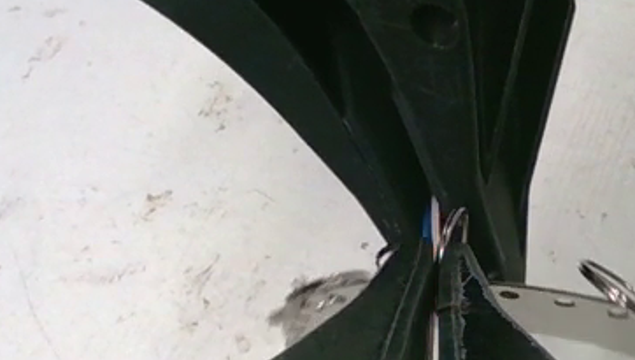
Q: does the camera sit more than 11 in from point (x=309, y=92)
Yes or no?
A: No
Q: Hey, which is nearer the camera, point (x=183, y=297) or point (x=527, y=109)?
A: Point (x=527, y=109)
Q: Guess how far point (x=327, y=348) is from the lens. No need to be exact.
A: Around 4 in
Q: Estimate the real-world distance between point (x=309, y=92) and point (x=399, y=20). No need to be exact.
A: Around 1 in
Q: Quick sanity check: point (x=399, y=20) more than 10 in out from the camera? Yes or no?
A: No
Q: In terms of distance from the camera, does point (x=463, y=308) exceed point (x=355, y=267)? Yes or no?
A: No
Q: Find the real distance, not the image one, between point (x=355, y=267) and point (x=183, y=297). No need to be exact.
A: Around 4 in
